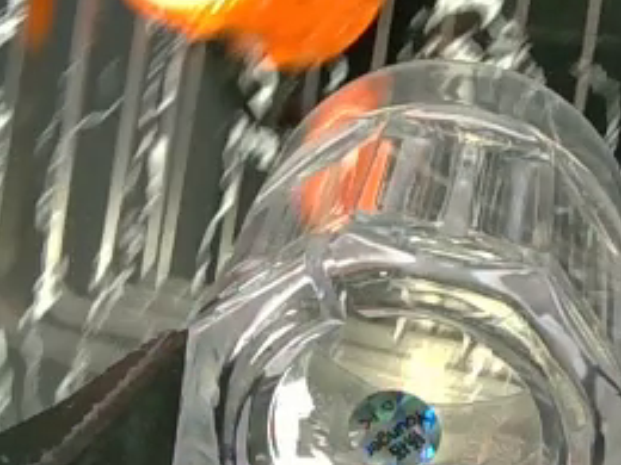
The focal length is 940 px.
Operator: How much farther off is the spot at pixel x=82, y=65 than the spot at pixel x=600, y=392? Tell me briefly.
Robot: It's 38.4 cm deeper.
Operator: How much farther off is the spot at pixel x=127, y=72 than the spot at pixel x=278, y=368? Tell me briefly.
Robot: It's 36.1 cm deeper.
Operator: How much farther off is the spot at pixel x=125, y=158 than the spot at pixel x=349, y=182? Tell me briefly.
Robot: It's 35.3 cm deeper.
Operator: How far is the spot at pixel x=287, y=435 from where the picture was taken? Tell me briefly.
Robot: Close to 13.5 cm.
